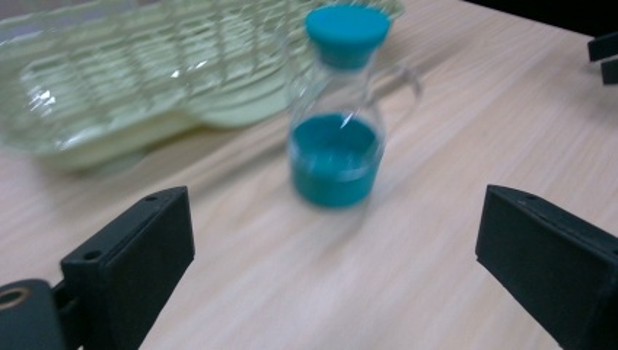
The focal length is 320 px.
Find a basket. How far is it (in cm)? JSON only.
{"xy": [126, 72], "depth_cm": 29.6}
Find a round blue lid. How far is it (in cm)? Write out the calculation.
Position in the image: (346, 28)
Opposite edges: (309, 37), (385, 37)
Size in the image = 385 − 309 = 76 px
Real size ≈ 3.7 cm
Depth = focal length × real size ÷ size in the image = 320 × 3.7 ÷ 76 = 15.6 cm
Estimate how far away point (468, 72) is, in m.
0.36
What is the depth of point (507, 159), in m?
0.26
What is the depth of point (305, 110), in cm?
19.3
